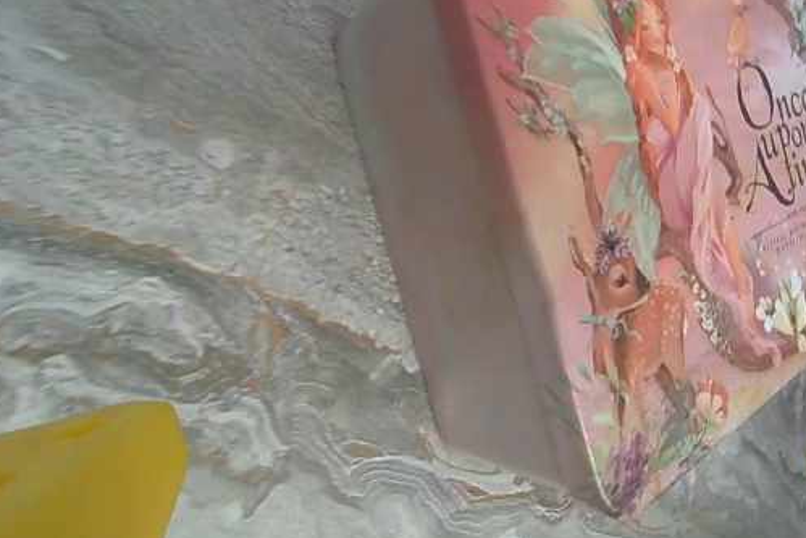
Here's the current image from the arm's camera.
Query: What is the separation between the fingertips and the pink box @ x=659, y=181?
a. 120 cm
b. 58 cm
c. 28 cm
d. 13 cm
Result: d
